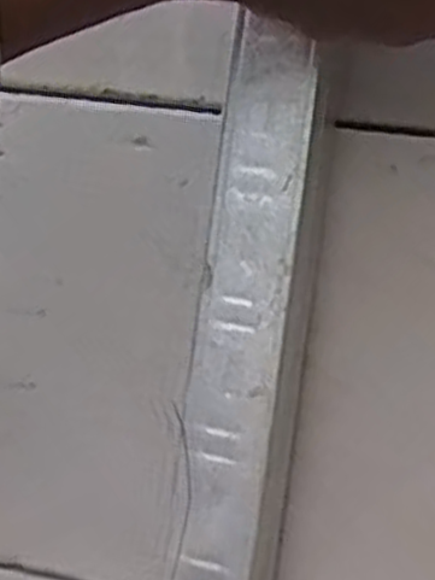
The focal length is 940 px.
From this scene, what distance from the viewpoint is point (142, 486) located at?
1.311ft

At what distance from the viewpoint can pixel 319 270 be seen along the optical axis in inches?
13.62

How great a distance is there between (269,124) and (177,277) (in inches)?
3.32

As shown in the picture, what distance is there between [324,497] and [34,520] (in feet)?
0.421

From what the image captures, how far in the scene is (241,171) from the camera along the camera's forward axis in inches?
13.50

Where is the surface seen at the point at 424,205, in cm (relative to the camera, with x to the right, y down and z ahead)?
(7.9, -3.2, 35.5)

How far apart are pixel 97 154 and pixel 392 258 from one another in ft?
0.438

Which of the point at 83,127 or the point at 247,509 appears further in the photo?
the point at 83,127

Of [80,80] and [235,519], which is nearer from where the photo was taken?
[235,519]

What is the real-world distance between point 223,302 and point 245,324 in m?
0.011

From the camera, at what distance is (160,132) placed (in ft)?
1.279

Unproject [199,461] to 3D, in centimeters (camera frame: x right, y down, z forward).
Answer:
(-0.6, 6.2, 34.7)

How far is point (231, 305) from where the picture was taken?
13.48 inches

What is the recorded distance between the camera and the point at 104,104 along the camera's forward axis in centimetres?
40.0

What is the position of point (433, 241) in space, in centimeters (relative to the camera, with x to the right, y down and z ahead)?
(8.2, -1.8, 35.4)

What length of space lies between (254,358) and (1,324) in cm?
13.0

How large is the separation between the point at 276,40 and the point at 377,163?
0.205ft

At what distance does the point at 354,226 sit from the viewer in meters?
0.360

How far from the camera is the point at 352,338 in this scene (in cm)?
34.9

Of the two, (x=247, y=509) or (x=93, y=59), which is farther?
(x=93, y=59)

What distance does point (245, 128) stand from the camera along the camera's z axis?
1.126ft
